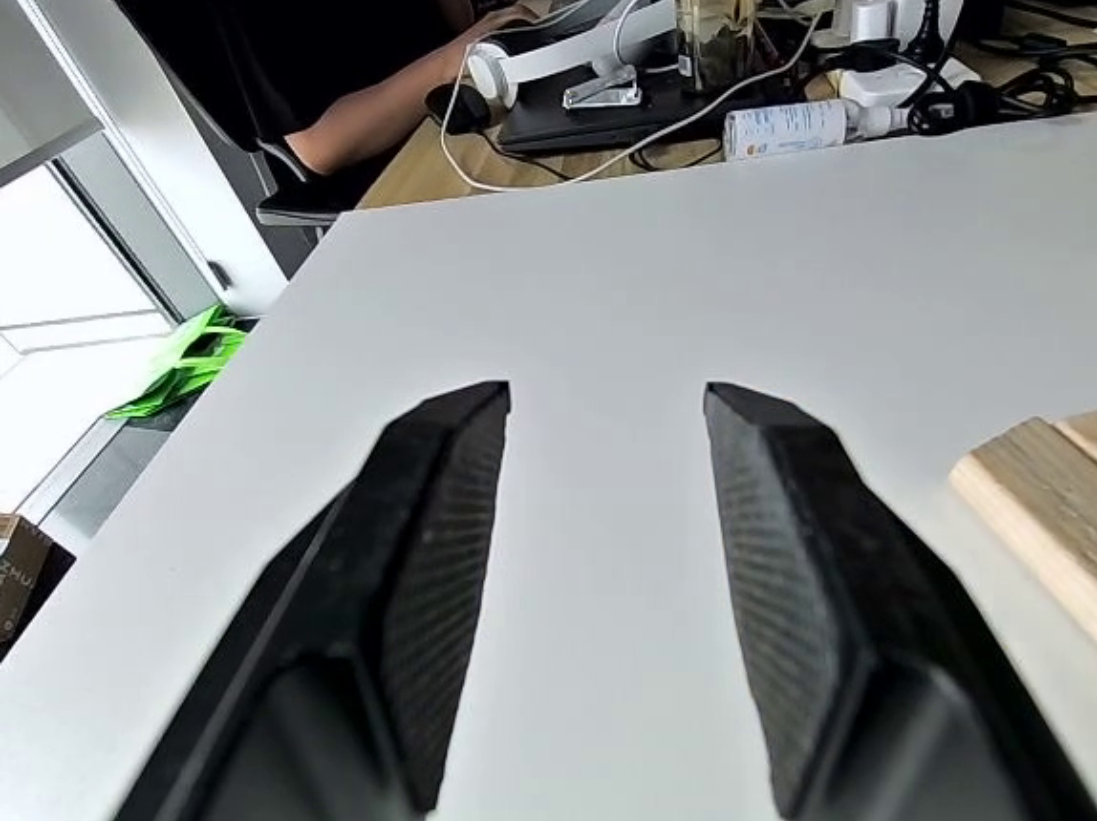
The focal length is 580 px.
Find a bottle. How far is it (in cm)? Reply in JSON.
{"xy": [805, 126], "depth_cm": 44.4}
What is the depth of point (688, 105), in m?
0.523
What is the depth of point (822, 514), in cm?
6.1
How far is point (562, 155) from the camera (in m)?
0.543
